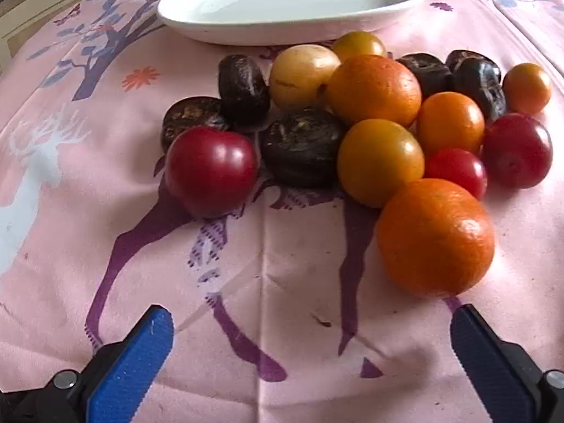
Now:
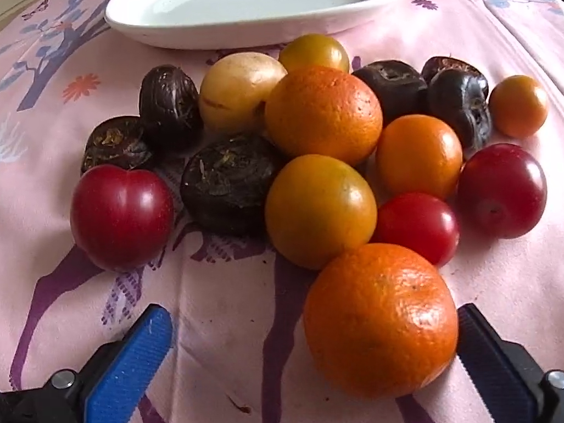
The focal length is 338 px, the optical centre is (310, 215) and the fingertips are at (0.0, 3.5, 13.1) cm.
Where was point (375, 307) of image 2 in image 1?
[436, 211]
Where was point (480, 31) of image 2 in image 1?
[491, 28]
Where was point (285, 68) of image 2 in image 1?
[339, 57]
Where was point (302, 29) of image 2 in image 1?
[342, 29]
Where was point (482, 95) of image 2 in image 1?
[496, 79]
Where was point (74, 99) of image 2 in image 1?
[136, 87]
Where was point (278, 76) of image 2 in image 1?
[335, 63]
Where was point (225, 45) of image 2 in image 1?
[275, 42]
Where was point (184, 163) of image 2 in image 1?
[255, 135]
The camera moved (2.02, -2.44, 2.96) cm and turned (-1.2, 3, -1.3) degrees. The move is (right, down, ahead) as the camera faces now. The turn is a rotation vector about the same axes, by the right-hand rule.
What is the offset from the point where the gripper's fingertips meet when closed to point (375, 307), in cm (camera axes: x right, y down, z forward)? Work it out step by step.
Match in image 1: (436, 211)
Lens distortion: small
With the camera's turn undone = (436, 211) rotated by (1.2, -3, 1.3) degrees = (416, 207)
Disparity in y = 207 − 307 = -100 px
Pixels from centre = 207 − 215 = -8 px
Depth = (focal length × move down − pixels from centre × move ahead) ÷ disparity = (338 × (-2.44) − (-8) × 2.96) ÷ (-100) = (-824.72 − (-23.68)) ÷ (-100) = -801.04 ÷ (-100) = 8.0 cm
Right of the camera = (x − centre x) × depth ÷ focal length = (375 − 310) × 8.0 ÷ 338 = 1.5 cm
Down from the camera = (y − centre y) × depth ÷ focal length = (307 − 215) × 8.0 ÷ 338 = 2.2 cm
Offset = (right, down, depth) − fingertips = (1.5, 2.2, 8.0) − (0.0, 3.5, 13.1) = (1.5, -1.3, -5.1) cm
Between the fingers? no
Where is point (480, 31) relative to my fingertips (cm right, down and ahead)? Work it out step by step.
Match in image 1: (491, 28)
Lens distortion: too large to triangulate
Estimated depth ≈ 23.8 cm
Right of the camera ≈ 14.9 cm
Down from the camera ≈ -16.2 cm
Offset = (right, down, depth) − fingertips = (14.9, -16.2, 23.8) − (0.0, 3.5, 13.1) = (14.9, -19.7, 10.7) cm
Between the fingers? no
